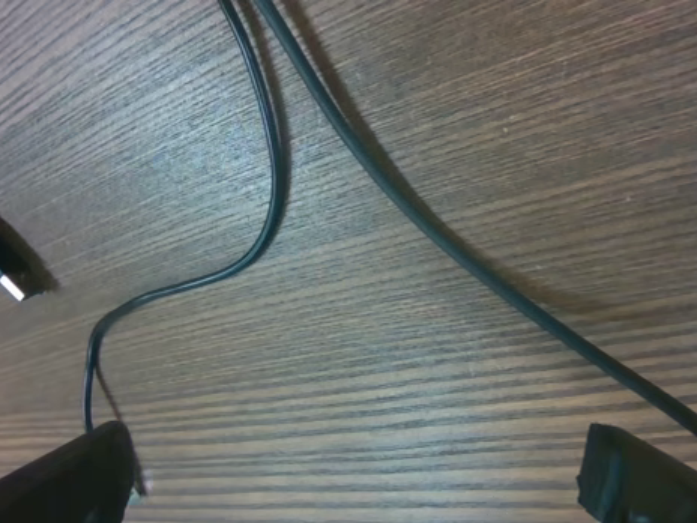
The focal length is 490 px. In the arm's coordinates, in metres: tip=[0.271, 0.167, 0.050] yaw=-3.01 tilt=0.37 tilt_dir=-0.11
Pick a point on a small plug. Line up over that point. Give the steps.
Small plug: pixel (0, 262)
Spot straight below the gripper: (437, 319)
Gap right in the image ≈ -0.189 m
Gap up in the image ≈ -0.003 m
Image right, in the arm's axes = (cos(yaw), sin(yaw)) = (cos(-3.01), sin(-3.01)) = (-0.991, -0.131)
Image up, in the arm's axes = (-sin(yaw), cos(yaw)) = (0.131, -0.991)
Move = gap right · image right + gap up · image up = -0.189 · (-0.991, -0.131) + (-0.003) · (0.131, -0.991) = (0.187, 0.028) m
Target = tip + move = (0.271, 0.167) + (0.187, 0.028) = (0.458, 0.195) m
Distance to move = √(0.187² + 0.028²) = 0.189 m
Lined up before the move (within 0.02 m)? 0.189 ≥ 0.02, so no
